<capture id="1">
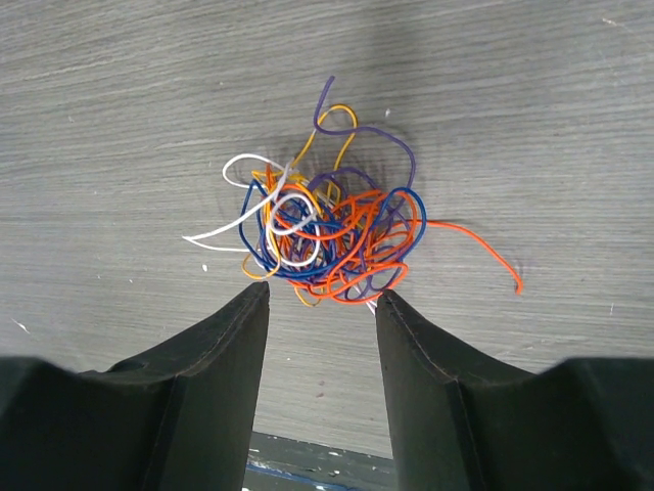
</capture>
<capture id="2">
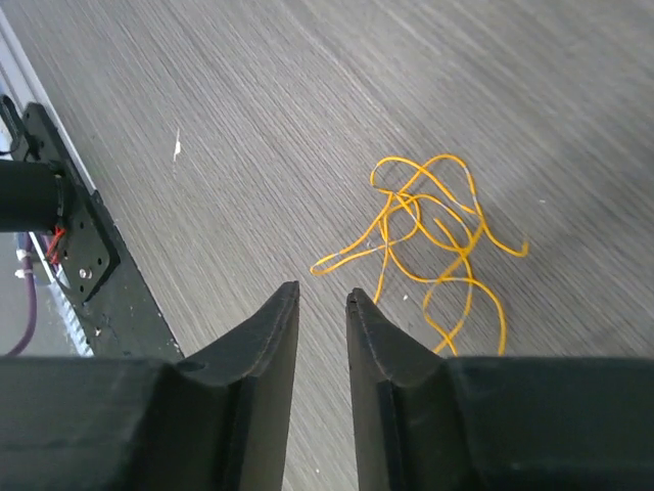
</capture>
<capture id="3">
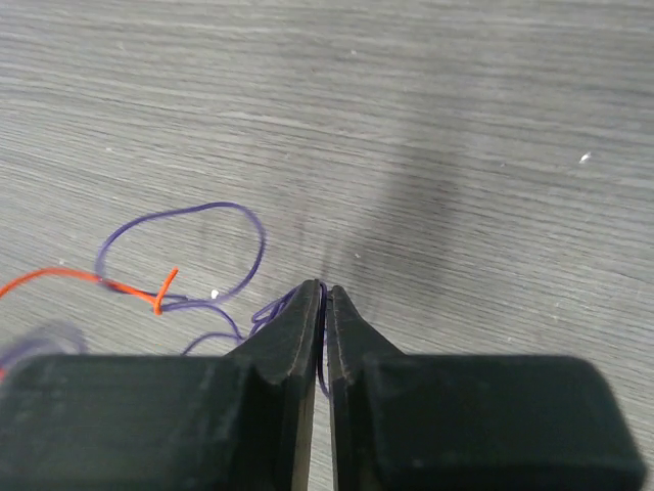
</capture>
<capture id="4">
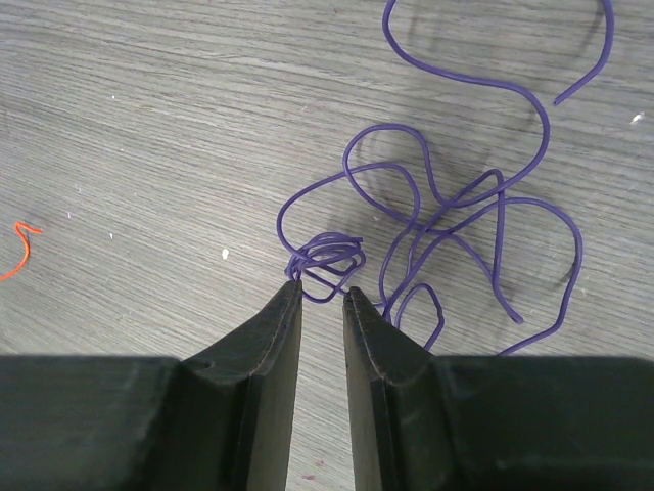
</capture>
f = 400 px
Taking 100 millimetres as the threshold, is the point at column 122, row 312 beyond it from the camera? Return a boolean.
True
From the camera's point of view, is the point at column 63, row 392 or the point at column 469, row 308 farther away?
The point at column 469, row 308.
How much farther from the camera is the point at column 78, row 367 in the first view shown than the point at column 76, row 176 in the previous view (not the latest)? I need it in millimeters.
203 millimetres.
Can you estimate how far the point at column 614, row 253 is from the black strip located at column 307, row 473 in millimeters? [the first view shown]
338 millimetres.
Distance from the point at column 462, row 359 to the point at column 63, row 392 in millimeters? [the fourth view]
34 millimetres.
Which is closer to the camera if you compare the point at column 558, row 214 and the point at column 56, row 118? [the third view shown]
The point at column 558, row 214.
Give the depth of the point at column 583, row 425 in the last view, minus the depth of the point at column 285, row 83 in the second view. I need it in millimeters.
-206 millimetres.
